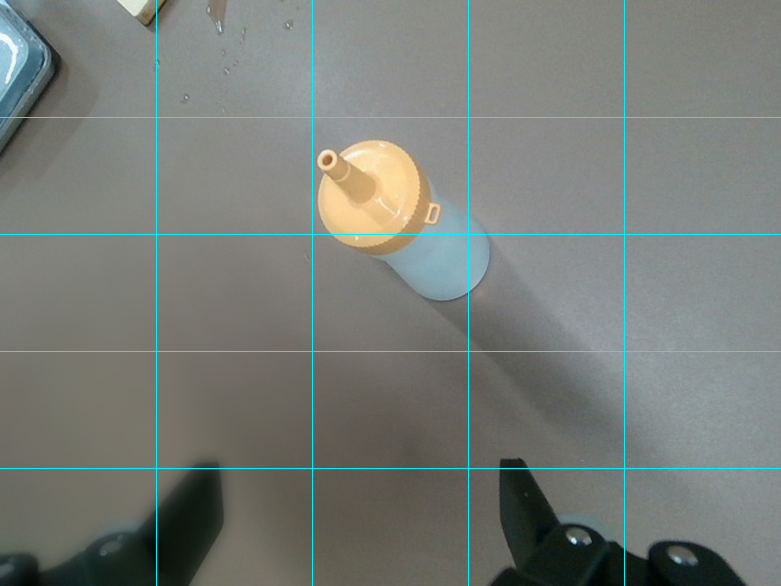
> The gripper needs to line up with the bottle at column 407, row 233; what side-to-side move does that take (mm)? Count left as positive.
-19
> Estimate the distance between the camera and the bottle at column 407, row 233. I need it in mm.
226
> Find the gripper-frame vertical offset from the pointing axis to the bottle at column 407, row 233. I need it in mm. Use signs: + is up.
81
